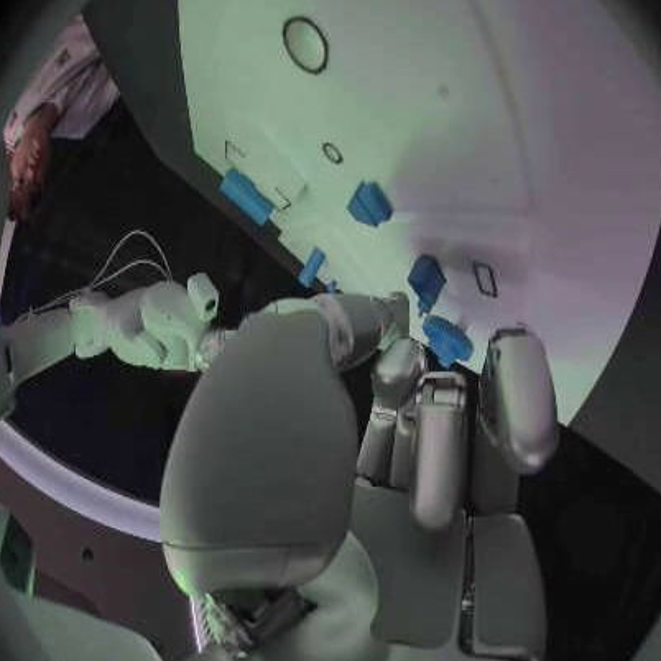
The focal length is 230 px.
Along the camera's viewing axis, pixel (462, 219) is 8.7 cm out.
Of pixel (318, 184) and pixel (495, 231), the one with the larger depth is pixel (318, 184).
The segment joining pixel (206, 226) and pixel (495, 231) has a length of 62.5 cm.
